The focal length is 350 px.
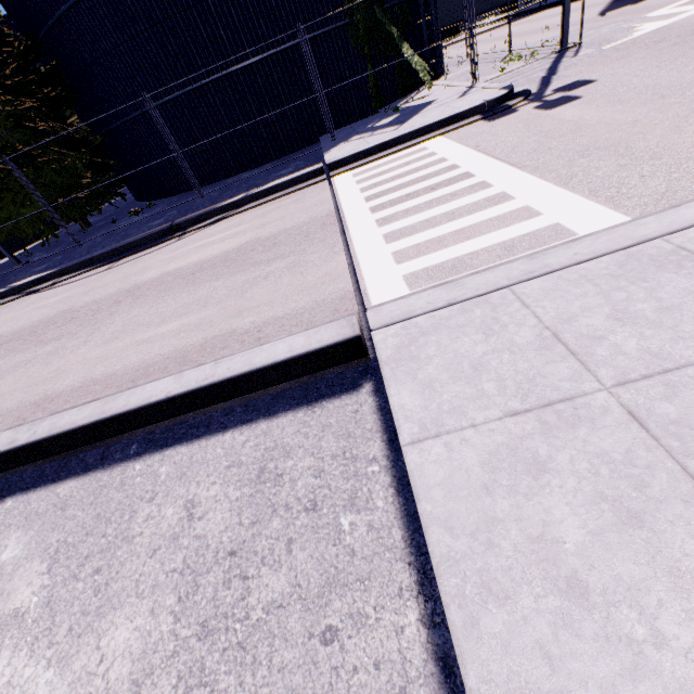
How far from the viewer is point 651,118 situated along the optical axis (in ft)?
17.7

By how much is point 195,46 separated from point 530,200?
12.6 meters

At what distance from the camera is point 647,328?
2256 mm

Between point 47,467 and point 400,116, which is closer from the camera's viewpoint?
point 47,467

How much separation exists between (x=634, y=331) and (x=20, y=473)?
6.19 meters

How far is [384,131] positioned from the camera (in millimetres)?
10023

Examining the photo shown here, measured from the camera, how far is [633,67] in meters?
7.76

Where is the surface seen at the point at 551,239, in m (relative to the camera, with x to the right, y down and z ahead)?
(2.25, -1.19, 3.82)

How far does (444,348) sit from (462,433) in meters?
0.78

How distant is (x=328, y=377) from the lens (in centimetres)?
359

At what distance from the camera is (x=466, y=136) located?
313 inches

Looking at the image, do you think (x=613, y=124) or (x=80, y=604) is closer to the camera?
(x=80, y=604)

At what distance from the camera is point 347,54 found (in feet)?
40.6

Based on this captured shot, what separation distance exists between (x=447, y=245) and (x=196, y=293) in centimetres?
419

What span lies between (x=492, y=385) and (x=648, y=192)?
11.5ft

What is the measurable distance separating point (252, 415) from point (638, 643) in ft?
10.1

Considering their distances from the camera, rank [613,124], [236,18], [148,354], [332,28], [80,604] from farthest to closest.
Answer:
[332,28], [236,18], [613,124], [148,354], [80,604]

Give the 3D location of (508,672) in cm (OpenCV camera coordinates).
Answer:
(61, 124, 132)

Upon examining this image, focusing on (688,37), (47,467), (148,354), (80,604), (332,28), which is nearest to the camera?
(80,604)

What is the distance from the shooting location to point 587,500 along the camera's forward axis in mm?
1650

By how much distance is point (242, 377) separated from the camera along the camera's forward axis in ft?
11.0

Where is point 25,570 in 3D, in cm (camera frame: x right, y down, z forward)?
(-276, 192, 298)

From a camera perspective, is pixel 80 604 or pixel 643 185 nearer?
pixel 80 604
